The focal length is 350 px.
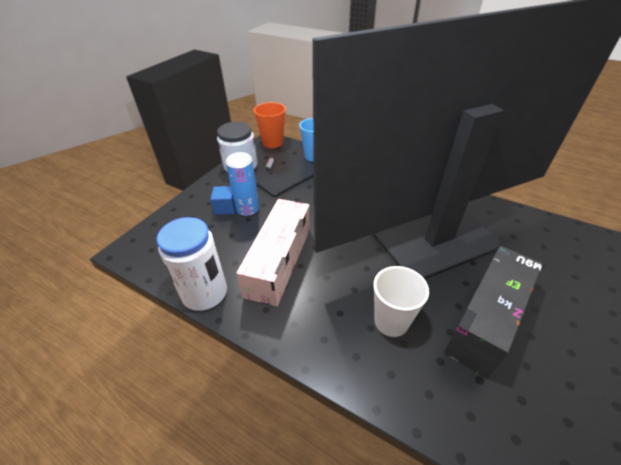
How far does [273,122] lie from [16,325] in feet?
4.758

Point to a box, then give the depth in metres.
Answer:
(494, 312), 0.495 metres

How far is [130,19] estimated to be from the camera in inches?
91.41

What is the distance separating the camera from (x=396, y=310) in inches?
19.31

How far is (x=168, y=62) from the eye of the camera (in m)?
1.864

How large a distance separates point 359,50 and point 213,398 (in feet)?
4.076

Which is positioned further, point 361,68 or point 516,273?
point 516,273

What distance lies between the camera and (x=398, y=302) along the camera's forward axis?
581 mm

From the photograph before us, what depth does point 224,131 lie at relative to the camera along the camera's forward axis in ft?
2.749

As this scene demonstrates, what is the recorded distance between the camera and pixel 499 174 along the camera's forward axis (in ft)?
2.189

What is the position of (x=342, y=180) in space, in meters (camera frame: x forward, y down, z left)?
(0.509, -0.076, -0.047)

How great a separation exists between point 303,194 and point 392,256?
0.269 meters

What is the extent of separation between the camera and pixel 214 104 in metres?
2.059

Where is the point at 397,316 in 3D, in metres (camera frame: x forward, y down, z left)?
(0.503, 0.122, -0.125)

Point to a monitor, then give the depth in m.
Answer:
(442,122), 0.515 m

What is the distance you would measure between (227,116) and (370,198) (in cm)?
186.9

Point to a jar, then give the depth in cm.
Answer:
[236, 141], 82.5 cm

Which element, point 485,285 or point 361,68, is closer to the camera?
point 361,68

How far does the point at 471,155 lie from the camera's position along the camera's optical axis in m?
0.551

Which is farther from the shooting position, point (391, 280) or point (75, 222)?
point (75, 222)
